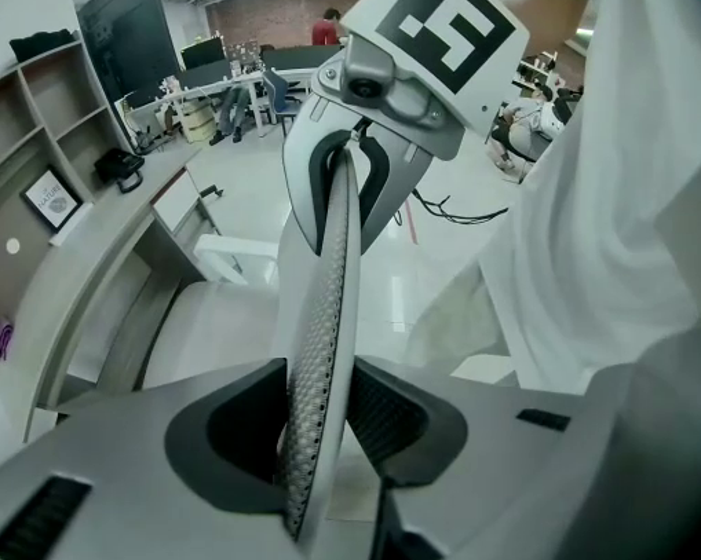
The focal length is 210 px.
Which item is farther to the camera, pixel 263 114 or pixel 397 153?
pixel 263 114

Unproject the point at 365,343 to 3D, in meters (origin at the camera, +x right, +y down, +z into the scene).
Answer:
(0.072, 0.291, 0.952)

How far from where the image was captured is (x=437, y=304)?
498mm

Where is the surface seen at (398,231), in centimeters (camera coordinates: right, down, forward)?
(31.5, -30.6, 131.7)

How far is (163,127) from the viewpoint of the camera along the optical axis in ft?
7.330

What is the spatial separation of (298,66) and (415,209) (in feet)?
6.118

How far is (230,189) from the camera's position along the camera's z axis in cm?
154.9

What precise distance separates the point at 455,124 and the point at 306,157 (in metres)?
0.097

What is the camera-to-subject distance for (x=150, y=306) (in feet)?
2.267

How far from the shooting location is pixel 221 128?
2.089 m

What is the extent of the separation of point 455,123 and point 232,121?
3.371 metres

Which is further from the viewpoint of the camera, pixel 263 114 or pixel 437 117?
pixel 263 114

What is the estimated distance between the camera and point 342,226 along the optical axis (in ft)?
0.363

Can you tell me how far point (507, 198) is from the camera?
1.659m

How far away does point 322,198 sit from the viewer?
0.423 ft

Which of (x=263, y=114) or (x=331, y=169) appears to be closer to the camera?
(x=331, y=169)

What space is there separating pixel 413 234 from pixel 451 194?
656mm

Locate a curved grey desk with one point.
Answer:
(90, 285)
